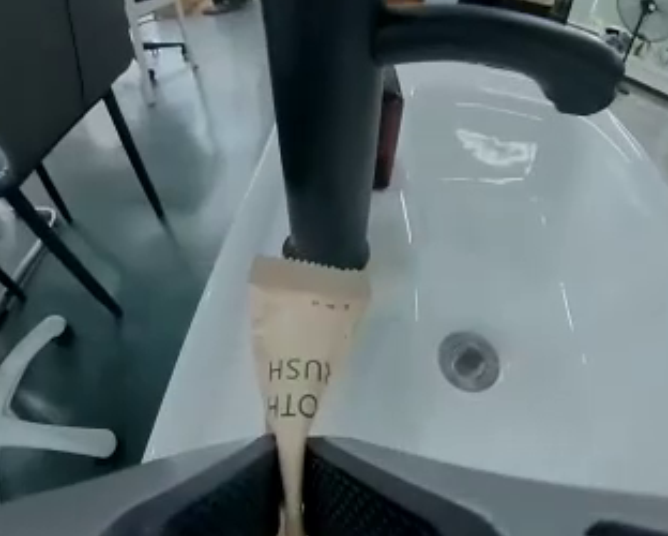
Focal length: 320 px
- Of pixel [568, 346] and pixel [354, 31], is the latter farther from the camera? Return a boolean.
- False
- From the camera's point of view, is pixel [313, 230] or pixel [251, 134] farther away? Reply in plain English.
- Pixel [251, 134], I'd say.
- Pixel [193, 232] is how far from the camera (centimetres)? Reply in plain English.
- That's 80.3 cm.
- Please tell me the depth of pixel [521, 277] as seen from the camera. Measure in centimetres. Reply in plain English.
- It's about 32.0 cm away.
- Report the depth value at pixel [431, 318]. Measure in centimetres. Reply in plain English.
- Estimated at 29.1 cm.
